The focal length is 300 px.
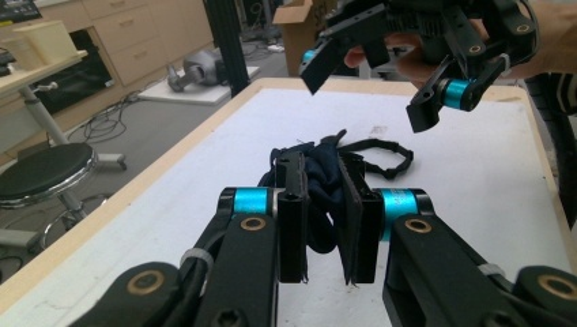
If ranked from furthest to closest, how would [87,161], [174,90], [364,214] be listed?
[174,90], [87,161], [364,214]

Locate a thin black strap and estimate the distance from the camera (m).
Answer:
[408, 157], 0.399 m

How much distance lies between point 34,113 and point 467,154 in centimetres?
200.2

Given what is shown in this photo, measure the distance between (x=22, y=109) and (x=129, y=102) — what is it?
1.08m

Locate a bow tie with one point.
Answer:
(320, 169)

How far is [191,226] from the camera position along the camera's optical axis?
1.221 feet

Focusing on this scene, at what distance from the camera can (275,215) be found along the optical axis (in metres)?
0.08

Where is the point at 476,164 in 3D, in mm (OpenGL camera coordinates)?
(250, -1, -390)

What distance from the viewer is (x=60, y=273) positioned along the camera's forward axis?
0.34 metres

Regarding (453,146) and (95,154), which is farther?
(95,154)

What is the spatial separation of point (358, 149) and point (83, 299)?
0.39 metres

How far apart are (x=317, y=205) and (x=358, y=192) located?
0.02m

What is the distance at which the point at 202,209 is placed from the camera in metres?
0.40

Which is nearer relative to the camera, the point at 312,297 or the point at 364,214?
the point at 364,214

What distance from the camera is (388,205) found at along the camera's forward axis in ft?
0.27

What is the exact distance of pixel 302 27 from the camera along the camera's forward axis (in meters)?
2.20

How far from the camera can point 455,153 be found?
1.353 feet

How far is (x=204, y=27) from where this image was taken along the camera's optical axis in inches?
133.01

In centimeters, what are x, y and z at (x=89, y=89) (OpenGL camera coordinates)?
(-167.2, 62.1, -245.6)
